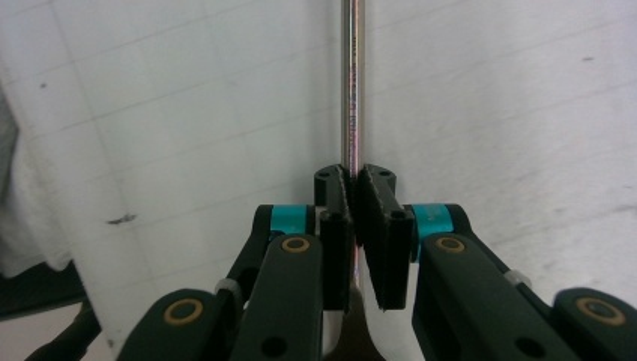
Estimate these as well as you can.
Prompt: From the camera, how far is point 499,178? Give it in cm. Digits only.
Response: 11.0

Prompt: Could you work out the distance between point 316,233 and point 401,182? Give it in cm. Digits only.
Response: 4.5

Prompt: Okay, point 254,194 versus point 316,233: which one's closer to the camera?
Response: point 316,233

